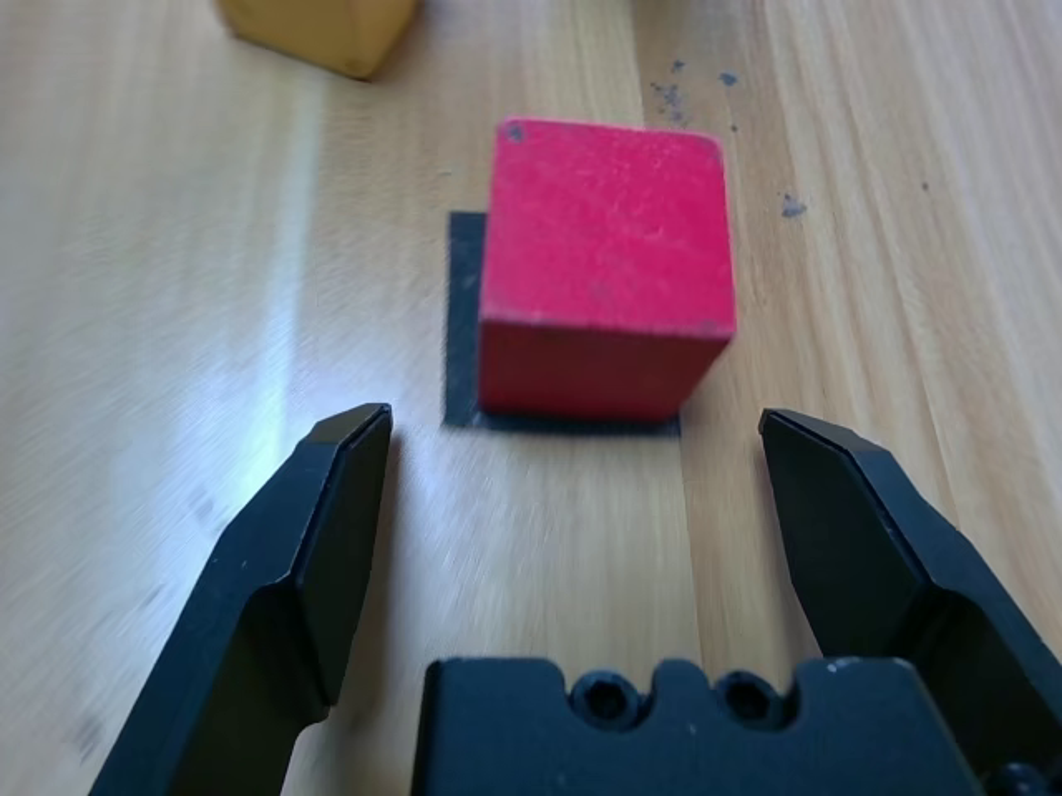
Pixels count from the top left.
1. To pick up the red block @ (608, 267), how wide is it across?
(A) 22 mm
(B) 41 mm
(B)
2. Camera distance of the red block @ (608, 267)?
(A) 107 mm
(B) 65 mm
(A)
